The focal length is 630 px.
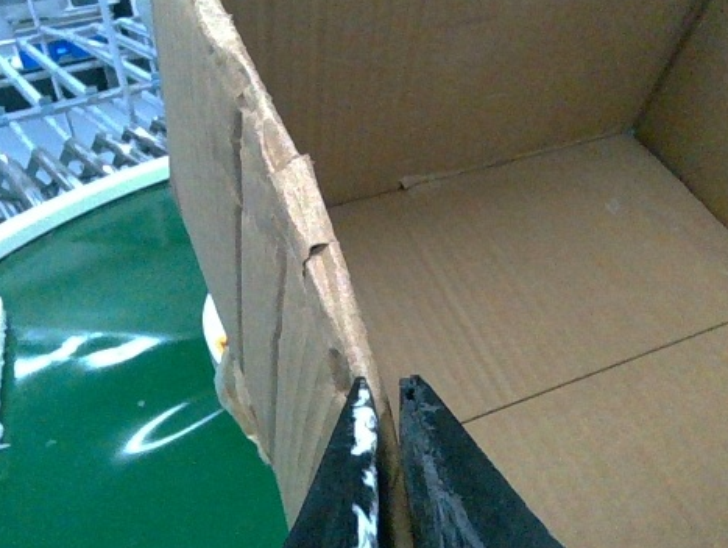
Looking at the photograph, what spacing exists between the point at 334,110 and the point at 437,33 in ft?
0.205

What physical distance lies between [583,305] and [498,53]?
5.60 inches

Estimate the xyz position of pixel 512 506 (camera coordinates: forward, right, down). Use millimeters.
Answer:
(73, 17, 27)

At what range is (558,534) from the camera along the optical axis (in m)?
0.271

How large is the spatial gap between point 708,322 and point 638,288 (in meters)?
0.039

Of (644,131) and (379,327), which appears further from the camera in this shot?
(644,131)

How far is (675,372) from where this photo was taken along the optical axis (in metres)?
0.326

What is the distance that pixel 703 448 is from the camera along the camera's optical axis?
0.303 m

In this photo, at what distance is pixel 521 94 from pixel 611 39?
0.181 ft

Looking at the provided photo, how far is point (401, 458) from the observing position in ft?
0.313

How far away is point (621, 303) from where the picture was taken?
35.0 cm

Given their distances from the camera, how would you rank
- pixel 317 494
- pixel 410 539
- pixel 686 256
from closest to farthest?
pixel 317 494 < pixel 410 539 < pixel 686 256

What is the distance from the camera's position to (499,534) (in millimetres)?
69

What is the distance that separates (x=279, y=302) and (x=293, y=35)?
0.183m

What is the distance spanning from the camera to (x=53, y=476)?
2.196ft

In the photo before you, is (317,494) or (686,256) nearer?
(317,494)

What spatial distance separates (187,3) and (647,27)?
0.281 m

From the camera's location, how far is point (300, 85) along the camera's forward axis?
299 mm

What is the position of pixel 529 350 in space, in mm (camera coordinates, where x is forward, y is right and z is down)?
(324, 84, 39)

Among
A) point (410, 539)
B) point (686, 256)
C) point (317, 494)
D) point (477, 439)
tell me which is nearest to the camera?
point (317, 494)

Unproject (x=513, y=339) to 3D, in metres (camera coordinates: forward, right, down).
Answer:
(0.327, 0.077, 0.034)

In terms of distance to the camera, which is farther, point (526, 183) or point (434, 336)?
point (526, 183)

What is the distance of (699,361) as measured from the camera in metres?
0.331
